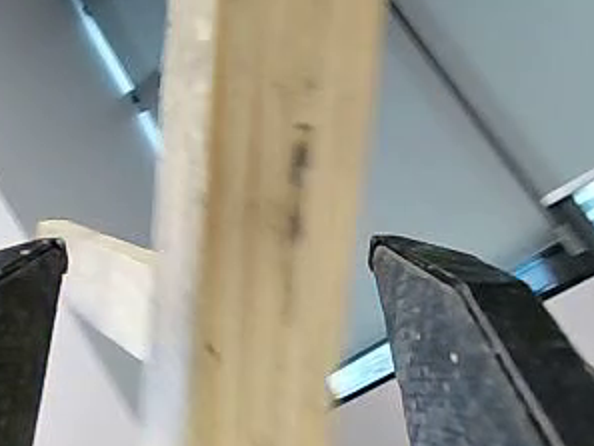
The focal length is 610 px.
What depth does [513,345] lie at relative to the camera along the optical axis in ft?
0.217

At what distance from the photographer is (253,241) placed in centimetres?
10.7

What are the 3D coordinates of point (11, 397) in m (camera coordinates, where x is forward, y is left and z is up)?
(0.074, 0.037, -0.023)

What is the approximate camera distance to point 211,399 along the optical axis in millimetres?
107

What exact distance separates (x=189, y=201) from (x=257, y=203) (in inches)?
0.47

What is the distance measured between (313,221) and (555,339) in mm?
54

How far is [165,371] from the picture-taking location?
110 mm

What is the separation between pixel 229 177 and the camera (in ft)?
0.341

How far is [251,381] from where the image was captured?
0.110 meters

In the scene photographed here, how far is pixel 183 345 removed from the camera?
0.106 metres

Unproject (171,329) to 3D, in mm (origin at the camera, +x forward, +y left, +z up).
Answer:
(108, 23, -19)

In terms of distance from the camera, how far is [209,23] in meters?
0.102

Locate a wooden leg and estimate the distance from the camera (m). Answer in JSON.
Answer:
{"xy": [267, 137], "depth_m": 0.107}
